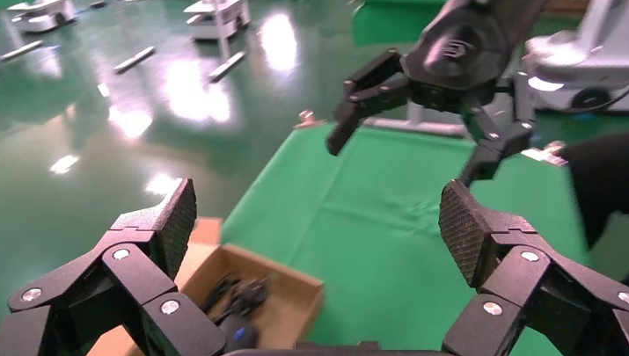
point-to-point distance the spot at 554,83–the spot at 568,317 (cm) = 288
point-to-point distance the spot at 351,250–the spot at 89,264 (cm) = 59
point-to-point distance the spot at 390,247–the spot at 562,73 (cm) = 240
